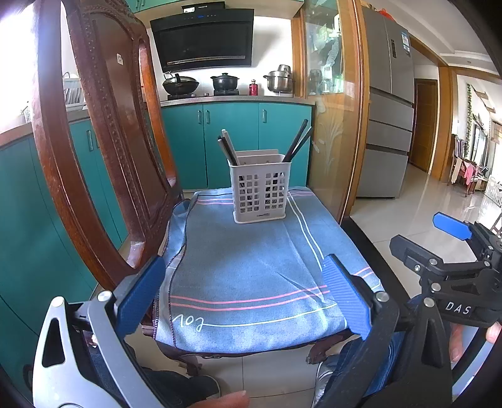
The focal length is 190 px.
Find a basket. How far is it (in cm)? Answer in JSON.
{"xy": [260, 182], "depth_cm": 44.2}
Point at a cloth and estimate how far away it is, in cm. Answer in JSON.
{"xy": [246, 288], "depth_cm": 31.0}
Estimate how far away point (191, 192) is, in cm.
161.3
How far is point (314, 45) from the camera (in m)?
1.11
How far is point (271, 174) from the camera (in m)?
0.44
